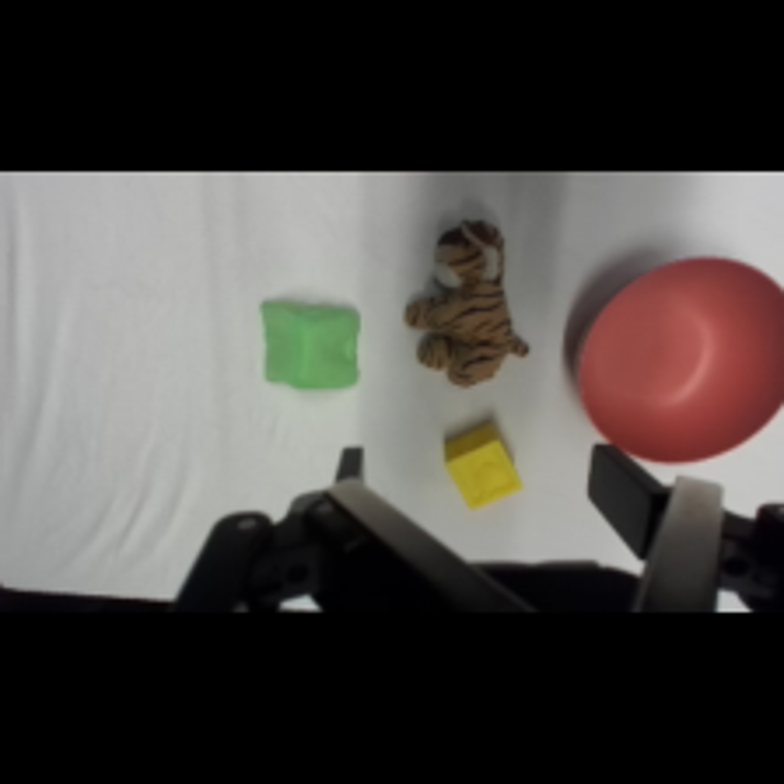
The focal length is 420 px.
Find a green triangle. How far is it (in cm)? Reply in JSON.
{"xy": [309, 344], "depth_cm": 38.4}
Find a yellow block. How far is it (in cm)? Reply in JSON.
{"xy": [481, 467], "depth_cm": 39.6}
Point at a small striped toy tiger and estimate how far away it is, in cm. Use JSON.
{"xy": [467, 313], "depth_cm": 35.1}
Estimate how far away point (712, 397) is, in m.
0.40
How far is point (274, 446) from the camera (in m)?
0.46
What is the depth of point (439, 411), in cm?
43.7
